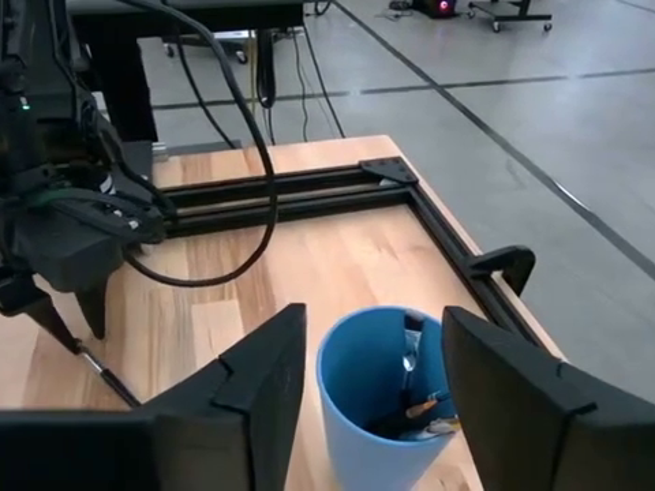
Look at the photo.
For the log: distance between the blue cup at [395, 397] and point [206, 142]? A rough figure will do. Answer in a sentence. The blue cup at [395, 397] and point [206, 142] are 232 centimeters apart.
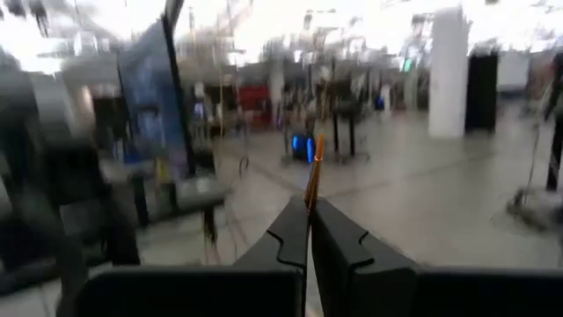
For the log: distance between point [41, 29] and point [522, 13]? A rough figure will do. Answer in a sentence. Point [41, 29] and point [522, 13] are 553 centimeters apart.
